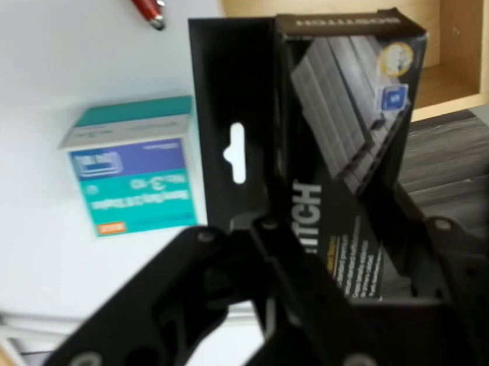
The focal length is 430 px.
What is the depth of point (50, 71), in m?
0.281
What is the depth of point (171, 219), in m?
0.282
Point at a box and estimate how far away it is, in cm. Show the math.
Pixel: (124, 143)
Edge pixels: (74, 174), (186, 160)
Apparent span = √((186 − 74)² + (174 − 160)²) = 113 px
Real span ≈ 7.0 cm
Distance = focal length × real span ÷ apparent span = 430 × 7.0 ÷ 113 = 26.6 cm
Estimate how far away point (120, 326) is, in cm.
8.6
